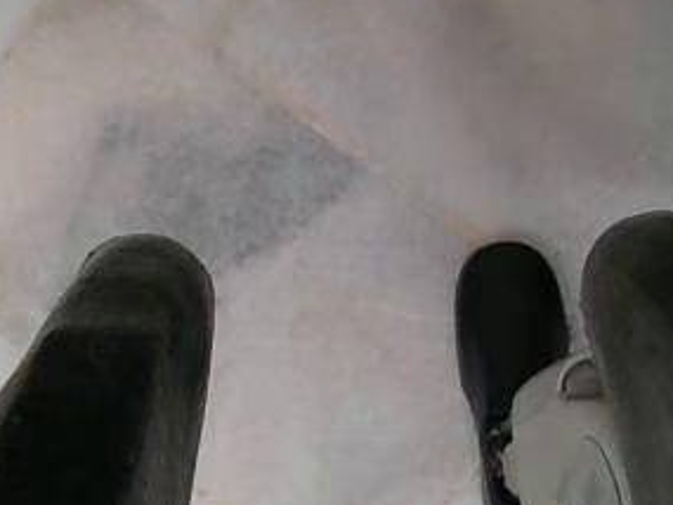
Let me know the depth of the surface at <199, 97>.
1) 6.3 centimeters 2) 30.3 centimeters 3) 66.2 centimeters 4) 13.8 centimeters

3)

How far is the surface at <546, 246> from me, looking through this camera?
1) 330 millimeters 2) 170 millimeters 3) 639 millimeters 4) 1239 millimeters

3)

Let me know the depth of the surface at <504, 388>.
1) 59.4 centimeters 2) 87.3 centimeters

1)

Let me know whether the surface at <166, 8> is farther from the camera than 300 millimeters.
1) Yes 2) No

1)

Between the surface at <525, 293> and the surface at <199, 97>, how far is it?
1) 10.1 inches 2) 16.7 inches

1)

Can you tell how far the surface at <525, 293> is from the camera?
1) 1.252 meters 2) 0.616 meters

2)

